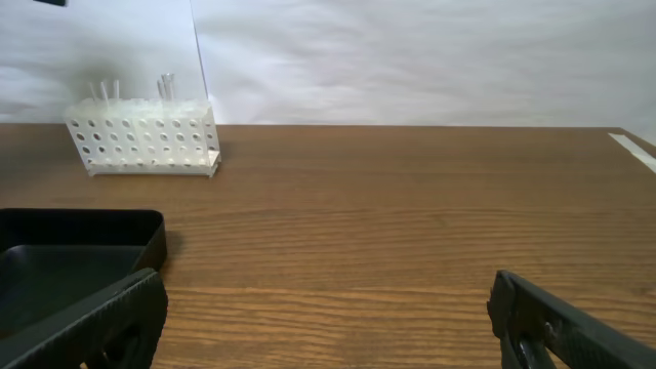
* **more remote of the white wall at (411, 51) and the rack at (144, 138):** The white wall.
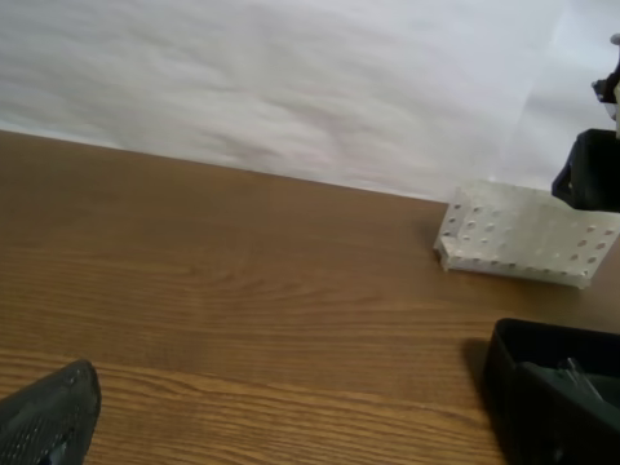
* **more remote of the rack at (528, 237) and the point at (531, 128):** The point at (531, 128).
